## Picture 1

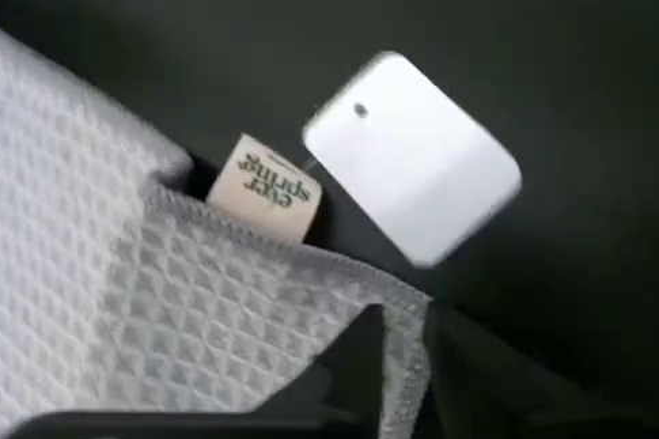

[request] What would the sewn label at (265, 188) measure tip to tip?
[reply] Looks like 2.6 cm.
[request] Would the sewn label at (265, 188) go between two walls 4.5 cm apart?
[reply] Yep
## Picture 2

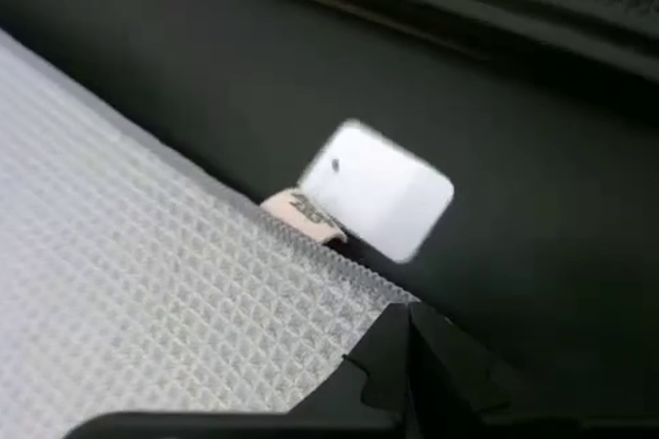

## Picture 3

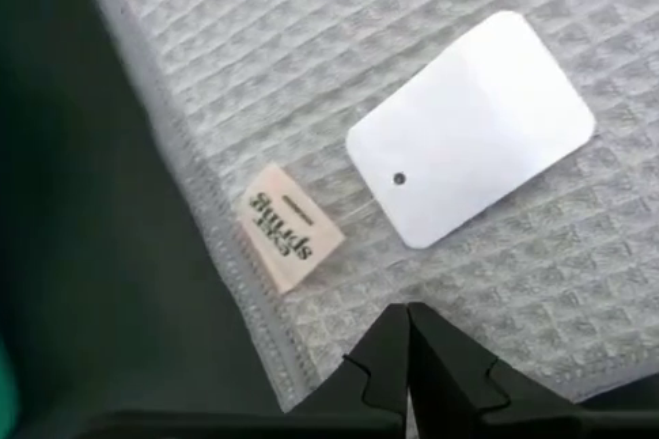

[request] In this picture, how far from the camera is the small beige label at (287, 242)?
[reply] I'd estimate 12.4 cm.
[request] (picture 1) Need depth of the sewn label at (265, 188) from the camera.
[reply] 11.1 cm from the camera.
